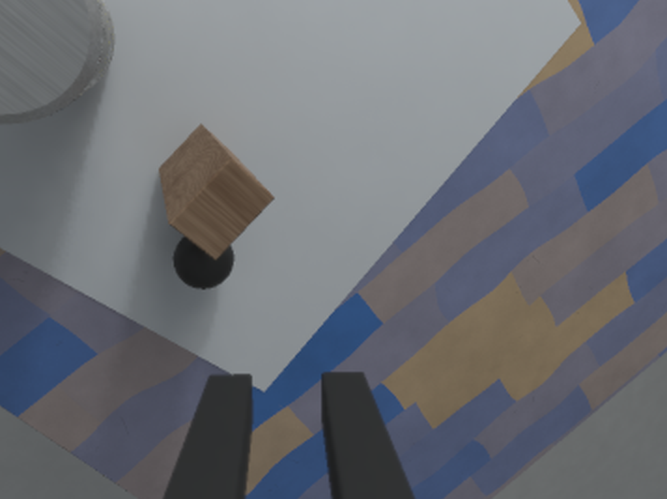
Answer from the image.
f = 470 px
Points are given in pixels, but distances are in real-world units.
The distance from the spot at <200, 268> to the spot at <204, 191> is 9.9 cm.
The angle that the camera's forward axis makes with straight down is 32°.
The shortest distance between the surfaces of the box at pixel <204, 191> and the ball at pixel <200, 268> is 1.9 cm.
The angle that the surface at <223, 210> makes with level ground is 0°.
